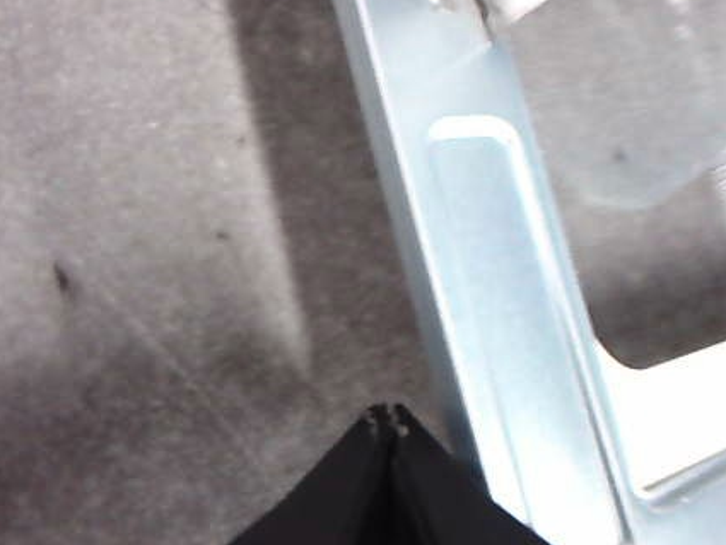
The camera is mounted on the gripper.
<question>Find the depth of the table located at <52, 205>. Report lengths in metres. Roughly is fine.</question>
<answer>0.13 meters</answer>
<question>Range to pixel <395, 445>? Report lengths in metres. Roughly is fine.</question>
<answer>0.11 meters</answer>
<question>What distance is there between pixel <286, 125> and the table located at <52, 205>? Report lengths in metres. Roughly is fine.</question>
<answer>0.05 meters</answer>
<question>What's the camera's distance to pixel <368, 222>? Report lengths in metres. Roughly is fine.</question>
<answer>0.17 meters</answer>
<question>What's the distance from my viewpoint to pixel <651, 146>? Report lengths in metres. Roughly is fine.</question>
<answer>0.23 meters</answer>
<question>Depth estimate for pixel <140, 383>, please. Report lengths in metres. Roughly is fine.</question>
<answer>0.13 meters</answer>
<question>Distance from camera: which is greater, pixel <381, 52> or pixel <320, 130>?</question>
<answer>pixel <320, 130></answer>
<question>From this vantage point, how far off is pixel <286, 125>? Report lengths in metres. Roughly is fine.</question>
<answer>0.16 meters</answer>
